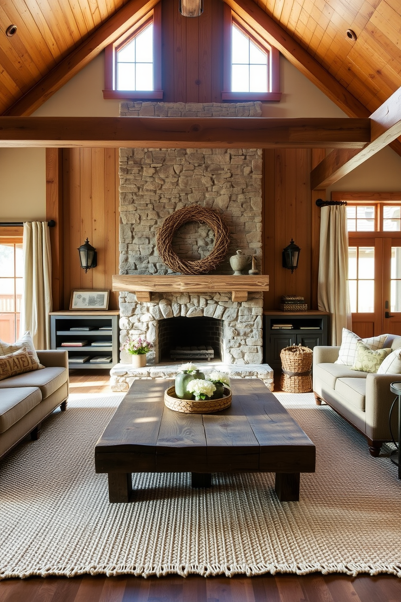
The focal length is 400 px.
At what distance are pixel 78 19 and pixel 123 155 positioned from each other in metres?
1.65

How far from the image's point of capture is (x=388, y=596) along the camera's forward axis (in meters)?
1.61

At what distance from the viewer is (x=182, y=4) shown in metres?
3.33

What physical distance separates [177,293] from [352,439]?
2678mm

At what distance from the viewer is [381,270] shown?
18.9 feet

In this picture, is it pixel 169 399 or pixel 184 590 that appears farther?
pixel 169 399

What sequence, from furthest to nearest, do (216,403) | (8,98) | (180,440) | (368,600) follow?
(8,98)
(216,403)
(180,440)
(368,600)

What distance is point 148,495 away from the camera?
7.69 ft

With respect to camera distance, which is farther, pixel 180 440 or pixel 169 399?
pixel 169 399

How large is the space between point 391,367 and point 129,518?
213cm

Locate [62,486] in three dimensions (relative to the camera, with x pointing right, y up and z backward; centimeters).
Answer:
(-87, -117, -248)

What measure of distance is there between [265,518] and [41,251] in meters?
4.64

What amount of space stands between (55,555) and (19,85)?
17.2 feet

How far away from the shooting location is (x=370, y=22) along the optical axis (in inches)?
152

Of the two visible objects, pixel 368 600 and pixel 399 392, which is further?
pixel 399 392

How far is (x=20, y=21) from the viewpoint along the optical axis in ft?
13.4

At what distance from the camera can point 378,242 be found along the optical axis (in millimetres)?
5746

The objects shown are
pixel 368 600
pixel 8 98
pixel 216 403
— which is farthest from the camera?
pixel 8 98

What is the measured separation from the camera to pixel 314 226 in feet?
18.5

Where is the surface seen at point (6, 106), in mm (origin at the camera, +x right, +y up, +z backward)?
(-2491, 2496, -5066)

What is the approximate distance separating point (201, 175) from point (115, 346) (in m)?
2.48

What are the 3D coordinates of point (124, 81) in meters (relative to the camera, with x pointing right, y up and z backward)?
(-1.06, 3.06, -5.50)

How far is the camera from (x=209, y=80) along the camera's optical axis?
5453mm
